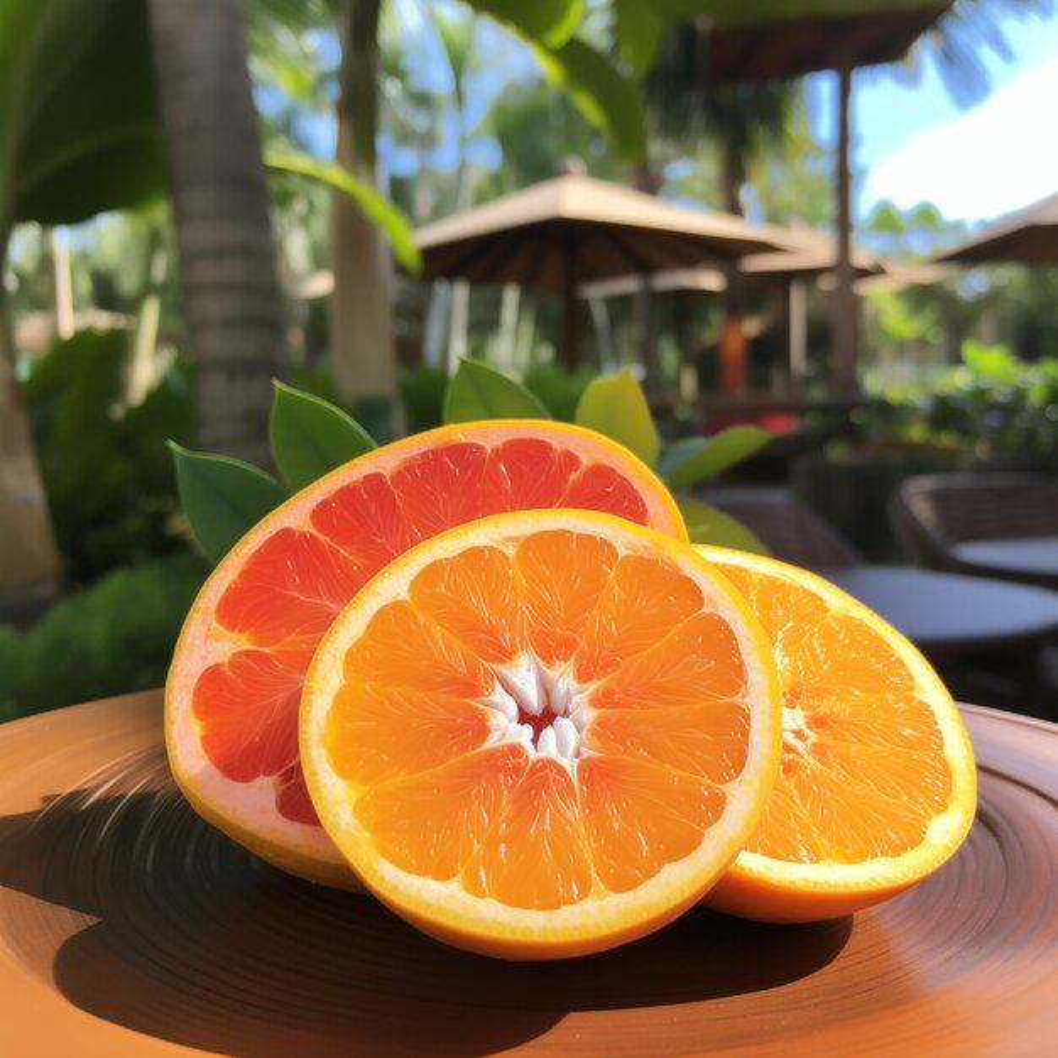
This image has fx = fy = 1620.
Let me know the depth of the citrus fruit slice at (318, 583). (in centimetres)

27.3 centimetres.

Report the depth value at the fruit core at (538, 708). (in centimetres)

26.4 centimetres or so.

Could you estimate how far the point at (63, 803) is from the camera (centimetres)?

The point at (63, 803) sits about 27.7 centimetres away.

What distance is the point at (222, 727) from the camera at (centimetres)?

The camera is 27.0 centimetres from the point at (222, 727).

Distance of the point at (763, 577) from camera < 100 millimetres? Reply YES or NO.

NO

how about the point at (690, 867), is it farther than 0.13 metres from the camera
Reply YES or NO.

YES

